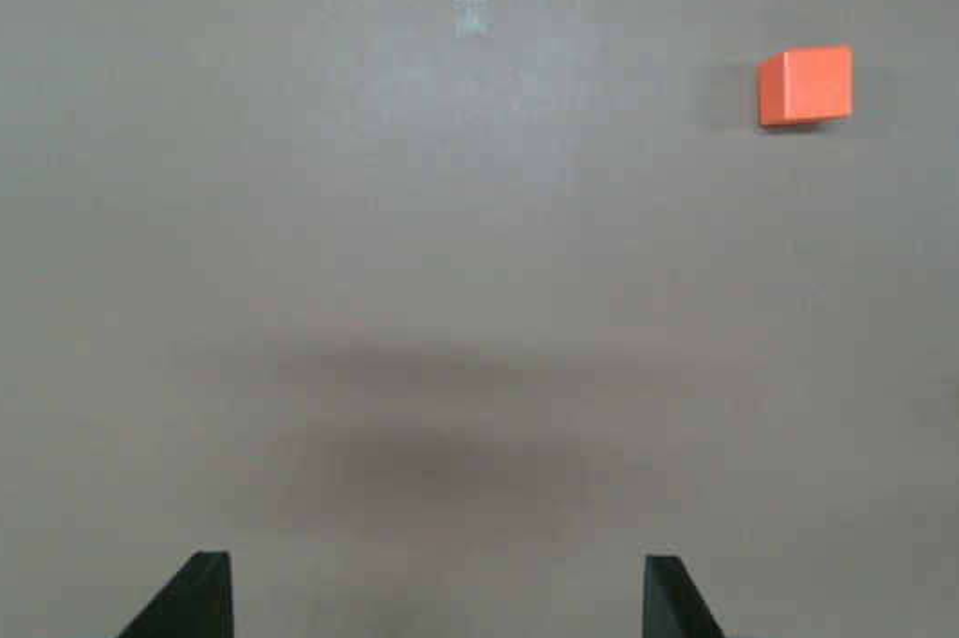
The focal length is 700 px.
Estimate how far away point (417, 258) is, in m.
0.570
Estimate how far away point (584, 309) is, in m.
0.577
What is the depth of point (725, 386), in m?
0.587
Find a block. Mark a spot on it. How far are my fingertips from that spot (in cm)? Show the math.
Where the fingertips would meet: at (441, 569), depth ≈ 16.4 cm
Block: at (806, 82), depth ≈ 50.6 cm
Ahead = object depth - fingertip depth = 50.6 - 16.4 = 34.2 cm
Right of the fingertips ≈ 24.5 cm
Down from the fingertips ≈ -22.5 cm
Total distance = sqrt(ahead^2 + right^2 + down^2) = sqrt(34.2^2 + 24.5^2 + (-22.5)^2) = 47.7 cm
